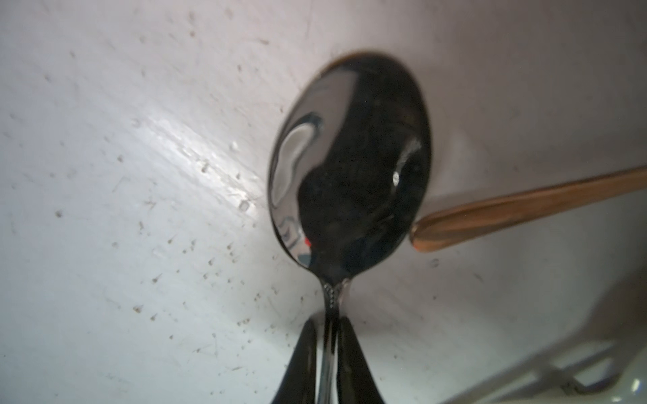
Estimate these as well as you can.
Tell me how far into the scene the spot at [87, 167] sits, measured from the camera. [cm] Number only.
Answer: 6.4
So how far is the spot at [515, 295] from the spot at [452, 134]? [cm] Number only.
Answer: 6.2
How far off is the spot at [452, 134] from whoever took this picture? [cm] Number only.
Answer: 6.2
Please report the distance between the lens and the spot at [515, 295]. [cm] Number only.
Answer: 8.1
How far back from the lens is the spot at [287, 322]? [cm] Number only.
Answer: 8.4
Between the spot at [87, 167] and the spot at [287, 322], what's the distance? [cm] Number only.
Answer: 7.7
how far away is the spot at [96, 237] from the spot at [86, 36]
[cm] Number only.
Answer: 5.3
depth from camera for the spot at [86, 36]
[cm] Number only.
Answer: 5.3
